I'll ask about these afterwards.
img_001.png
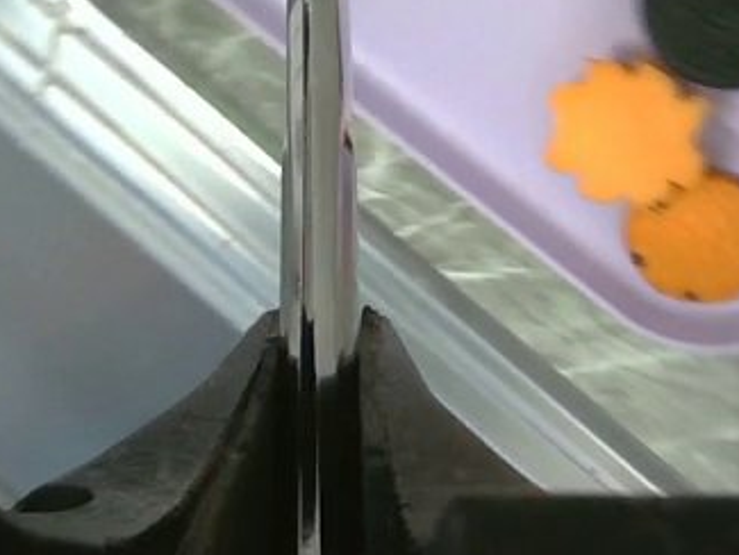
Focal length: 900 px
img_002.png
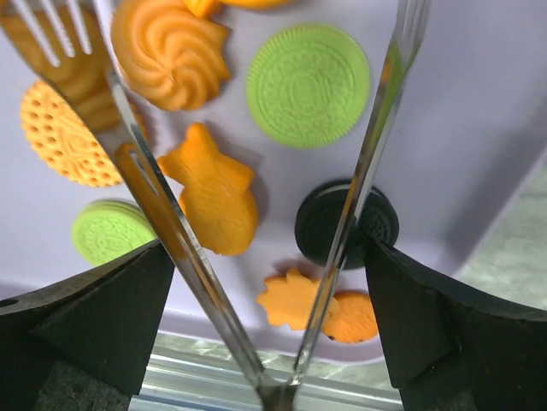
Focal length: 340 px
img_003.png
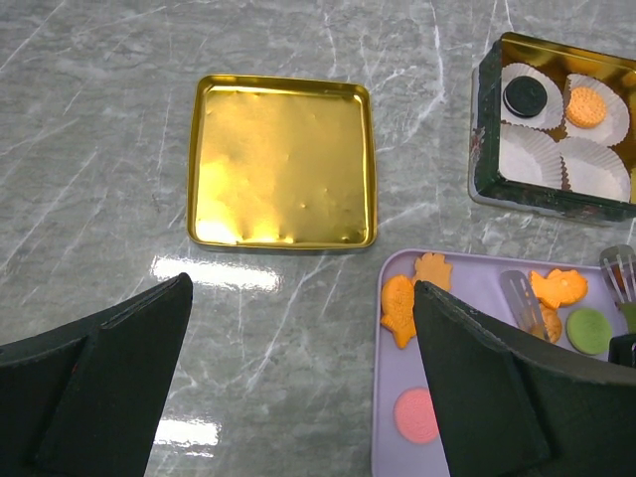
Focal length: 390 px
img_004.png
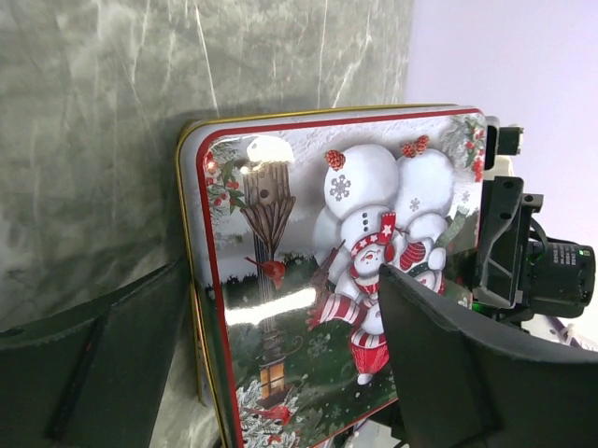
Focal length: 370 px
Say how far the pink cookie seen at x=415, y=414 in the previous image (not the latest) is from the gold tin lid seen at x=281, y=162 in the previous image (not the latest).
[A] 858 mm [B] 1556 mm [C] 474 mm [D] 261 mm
[D]
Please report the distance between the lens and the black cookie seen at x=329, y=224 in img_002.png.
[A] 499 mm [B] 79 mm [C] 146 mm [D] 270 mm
[C]
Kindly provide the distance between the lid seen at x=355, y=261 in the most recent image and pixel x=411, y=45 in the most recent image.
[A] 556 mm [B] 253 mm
[A]
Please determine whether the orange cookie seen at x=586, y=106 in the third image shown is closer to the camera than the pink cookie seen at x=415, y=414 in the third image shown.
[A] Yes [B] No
[B]
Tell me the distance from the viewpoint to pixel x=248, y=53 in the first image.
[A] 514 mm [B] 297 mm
[B]
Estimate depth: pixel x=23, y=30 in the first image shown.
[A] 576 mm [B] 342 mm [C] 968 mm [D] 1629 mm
[B]
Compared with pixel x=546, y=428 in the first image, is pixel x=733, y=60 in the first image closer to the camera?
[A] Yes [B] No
[A]
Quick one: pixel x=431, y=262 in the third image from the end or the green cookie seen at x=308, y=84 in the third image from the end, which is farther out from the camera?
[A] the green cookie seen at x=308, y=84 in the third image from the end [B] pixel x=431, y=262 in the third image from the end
[B]
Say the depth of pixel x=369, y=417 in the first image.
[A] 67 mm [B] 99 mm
[B]
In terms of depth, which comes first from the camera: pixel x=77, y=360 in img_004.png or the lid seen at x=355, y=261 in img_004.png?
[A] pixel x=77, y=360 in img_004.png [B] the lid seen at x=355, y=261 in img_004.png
[A]
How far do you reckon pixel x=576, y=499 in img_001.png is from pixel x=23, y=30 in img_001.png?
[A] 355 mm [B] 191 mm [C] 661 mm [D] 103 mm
[A]
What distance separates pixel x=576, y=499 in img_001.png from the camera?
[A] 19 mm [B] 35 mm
[B]
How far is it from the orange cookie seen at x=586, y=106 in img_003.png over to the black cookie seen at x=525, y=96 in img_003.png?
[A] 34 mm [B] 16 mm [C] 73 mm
[C]
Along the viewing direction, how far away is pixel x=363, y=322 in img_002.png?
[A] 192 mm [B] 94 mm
[A]
